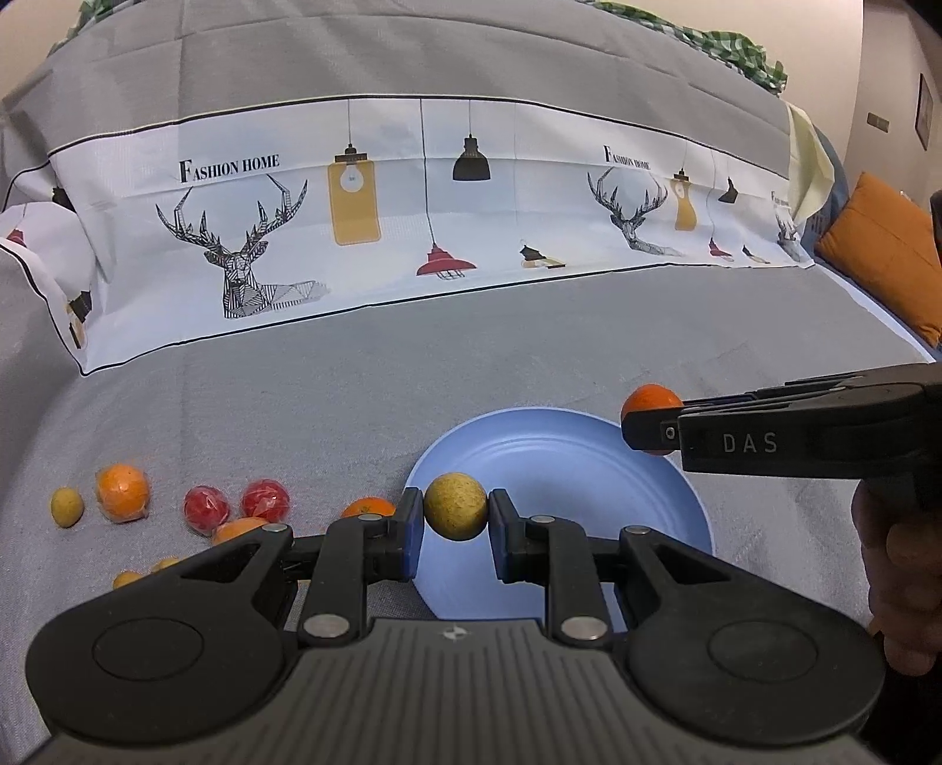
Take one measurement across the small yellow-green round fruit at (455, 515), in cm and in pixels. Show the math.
Real span: about 2.4 cm
Endpoints: (455, 472), (455, 541)
Span in pixels = 541 - 472 = 69 px
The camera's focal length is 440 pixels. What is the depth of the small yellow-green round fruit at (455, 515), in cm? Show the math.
Depth = focal length * real span / span in pixels = 440 * 2.4 / 69 = 15.3 cm
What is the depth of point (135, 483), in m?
0.225
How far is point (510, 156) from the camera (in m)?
0.566
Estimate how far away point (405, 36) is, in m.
0.436
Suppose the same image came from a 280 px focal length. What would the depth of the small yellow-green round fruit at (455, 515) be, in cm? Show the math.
Depth = focal length * real span / span in pixels = 280 * 2.4 / 69 = 9.7 cm
